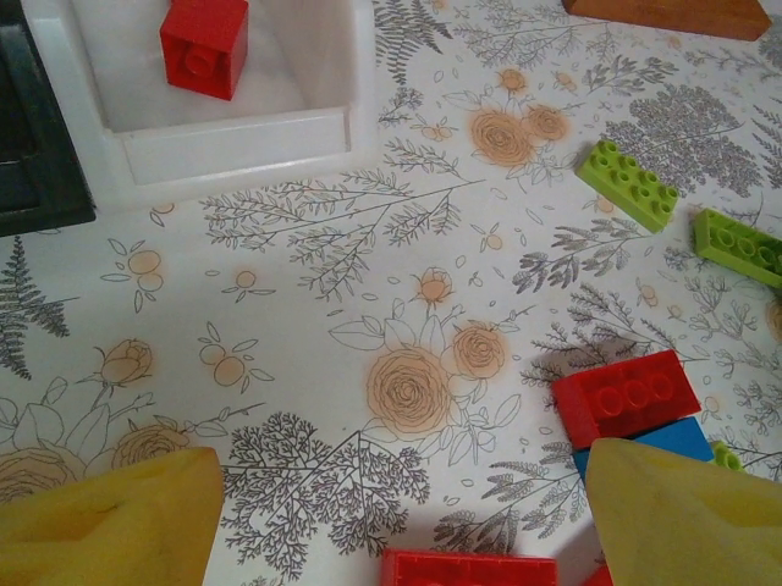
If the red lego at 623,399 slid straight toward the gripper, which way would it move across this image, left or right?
left
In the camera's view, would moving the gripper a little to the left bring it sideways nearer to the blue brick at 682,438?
no
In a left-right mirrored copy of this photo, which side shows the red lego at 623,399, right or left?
left
